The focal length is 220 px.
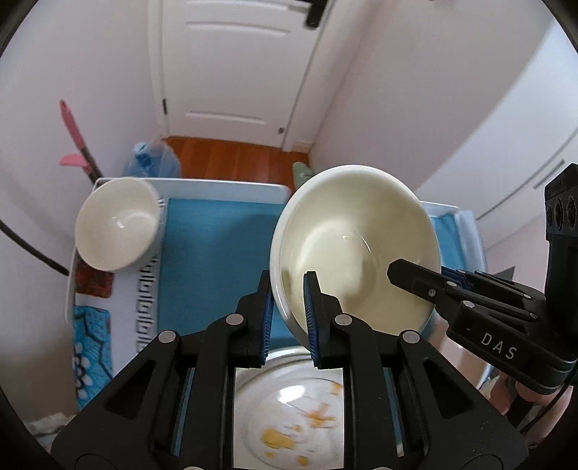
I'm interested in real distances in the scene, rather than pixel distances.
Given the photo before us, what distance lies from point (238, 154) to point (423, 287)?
1218 millimetres

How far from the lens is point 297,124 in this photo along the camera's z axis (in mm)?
1104

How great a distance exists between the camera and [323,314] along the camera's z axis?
85 millimetres

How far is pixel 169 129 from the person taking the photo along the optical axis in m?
1.048

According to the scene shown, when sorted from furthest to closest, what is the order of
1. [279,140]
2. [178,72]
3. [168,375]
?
[279,140], [178,72], [168,375]

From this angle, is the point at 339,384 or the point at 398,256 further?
the point at 339,384

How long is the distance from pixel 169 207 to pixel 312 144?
1.141 meters

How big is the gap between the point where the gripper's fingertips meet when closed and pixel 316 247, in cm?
4.2

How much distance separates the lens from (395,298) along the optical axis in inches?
5.70

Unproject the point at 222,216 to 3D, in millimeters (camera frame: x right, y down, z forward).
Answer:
(-82, -13, 260)

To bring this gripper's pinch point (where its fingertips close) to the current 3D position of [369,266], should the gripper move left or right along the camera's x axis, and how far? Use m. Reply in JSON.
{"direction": "right", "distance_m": 0.063}

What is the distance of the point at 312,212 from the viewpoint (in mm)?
148

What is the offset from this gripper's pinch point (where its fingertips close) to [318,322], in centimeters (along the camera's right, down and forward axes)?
(1.1, 0.2, -5.0)

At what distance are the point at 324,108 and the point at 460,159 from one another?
0.828 meters

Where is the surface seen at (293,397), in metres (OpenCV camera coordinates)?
(0.004, 0.180, 0.185)

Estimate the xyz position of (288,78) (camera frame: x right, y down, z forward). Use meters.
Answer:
(-0.006, -0.678, 0.848)

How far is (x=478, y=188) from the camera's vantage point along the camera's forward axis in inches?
17.48

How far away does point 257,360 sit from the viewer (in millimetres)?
66

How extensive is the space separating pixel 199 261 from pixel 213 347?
0.191 metres

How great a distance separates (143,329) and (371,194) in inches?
9.94

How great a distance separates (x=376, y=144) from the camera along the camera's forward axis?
628 millimetres

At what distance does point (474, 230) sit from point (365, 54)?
80.7cm

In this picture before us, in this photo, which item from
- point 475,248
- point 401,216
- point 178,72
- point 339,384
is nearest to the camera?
point 401,216

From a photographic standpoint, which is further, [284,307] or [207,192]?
[207,192]

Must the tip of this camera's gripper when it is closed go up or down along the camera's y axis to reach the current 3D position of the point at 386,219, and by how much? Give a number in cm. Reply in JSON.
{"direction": "up", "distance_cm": 4.1}

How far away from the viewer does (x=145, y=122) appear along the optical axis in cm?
80.5
